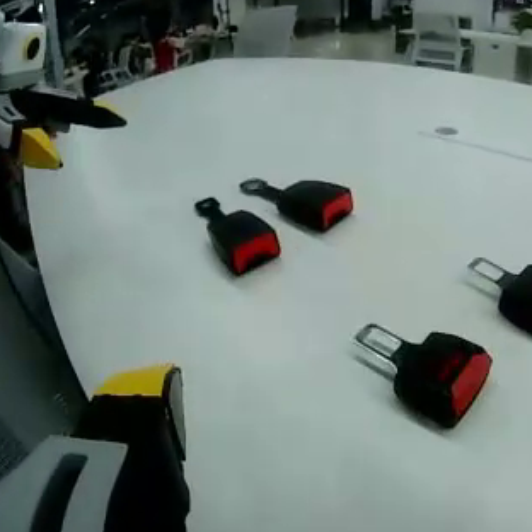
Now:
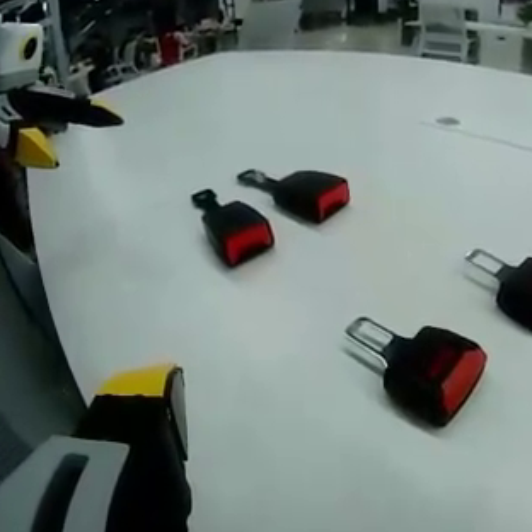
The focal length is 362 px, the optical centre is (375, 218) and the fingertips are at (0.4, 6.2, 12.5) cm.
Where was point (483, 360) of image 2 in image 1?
[488, 364]
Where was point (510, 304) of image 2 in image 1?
[512, 310]
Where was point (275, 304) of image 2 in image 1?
[282, 312]
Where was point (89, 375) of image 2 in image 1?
[91, 380]
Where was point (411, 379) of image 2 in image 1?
[421, 382]
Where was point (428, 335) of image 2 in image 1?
[436, 340]
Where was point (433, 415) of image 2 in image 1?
[443, 417]
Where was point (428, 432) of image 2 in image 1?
[438, 433]
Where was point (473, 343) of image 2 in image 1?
[479, 347]
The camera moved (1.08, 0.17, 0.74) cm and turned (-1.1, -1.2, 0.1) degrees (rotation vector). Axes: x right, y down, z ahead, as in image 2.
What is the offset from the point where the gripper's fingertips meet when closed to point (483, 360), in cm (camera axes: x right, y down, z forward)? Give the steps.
Match in image 1: (488, 364)
Lens distortion: too large to triangulate
Estimated depth ≈ 20.1 cm
Right of the camera ≈ 6.5 cm
Down from the camera ≈ 8.6 cm
Offset = (right, down, depth) - fingertips = (6.5, 8.6, 20.1) - (0.4, 6.2, 12.5) = (6.1, 2.4, 7.6) cm
If I closed now, would that point be between the fingertips? no
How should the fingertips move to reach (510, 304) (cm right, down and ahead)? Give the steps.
Match in image 1: (512, 310)
Lens distortion: too large to triangulate
Estimated depth ≈ 24.6 cm
Right of the camera ≈ 9.8 cm
Down from the camera ≈ 6.3 cm
Offset = (right, down, depth) - fingertips = (9.8, 6.3, 24.6) - (0.4, 6.2, 12.5) = (9.4, 0.1, 12.1) cm
If I closed now, would that point be between the fingertips? no
